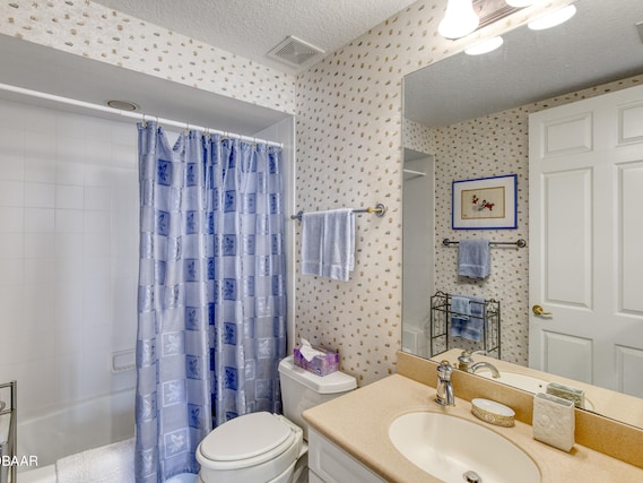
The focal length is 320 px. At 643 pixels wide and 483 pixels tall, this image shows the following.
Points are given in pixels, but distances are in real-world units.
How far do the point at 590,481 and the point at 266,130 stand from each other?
2.36 meters

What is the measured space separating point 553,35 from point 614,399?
3.80 ft

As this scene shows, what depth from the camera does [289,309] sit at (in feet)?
6.98

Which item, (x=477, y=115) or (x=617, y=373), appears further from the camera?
(x=477, y=115)

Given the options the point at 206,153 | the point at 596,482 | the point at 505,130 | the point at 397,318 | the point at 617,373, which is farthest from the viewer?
the point at 206,153

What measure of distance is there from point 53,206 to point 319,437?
212cm

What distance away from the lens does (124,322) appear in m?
2.21

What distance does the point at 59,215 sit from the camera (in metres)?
1.99

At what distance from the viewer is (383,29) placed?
1559 millimetres

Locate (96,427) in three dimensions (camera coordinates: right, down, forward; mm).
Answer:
(-1520, 1250, 2090)

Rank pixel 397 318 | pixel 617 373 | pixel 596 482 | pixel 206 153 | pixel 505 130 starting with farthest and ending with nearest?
pixel 206 153
pixel 397 318
pixel 505 130
pixel 617 373
pixel 596 482

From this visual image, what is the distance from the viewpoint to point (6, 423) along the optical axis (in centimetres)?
164

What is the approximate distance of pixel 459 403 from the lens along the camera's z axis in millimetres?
1209

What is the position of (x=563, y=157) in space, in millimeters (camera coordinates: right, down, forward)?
(785, -272, 1076)

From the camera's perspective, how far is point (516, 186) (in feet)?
3.87

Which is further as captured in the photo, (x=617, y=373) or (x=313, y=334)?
(x=313, y=334)

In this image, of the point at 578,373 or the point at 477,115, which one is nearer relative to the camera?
the point at 578,373

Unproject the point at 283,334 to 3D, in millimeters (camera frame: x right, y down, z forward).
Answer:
(-260, 617, 2116)

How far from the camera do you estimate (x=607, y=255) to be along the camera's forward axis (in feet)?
3.26

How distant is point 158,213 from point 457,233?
1445 mm

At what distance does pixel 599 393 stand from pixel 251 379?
165 centimetres

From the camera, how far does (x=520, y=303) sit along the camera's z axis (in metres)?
1.19

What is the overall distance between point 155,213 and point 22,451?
5.52ft
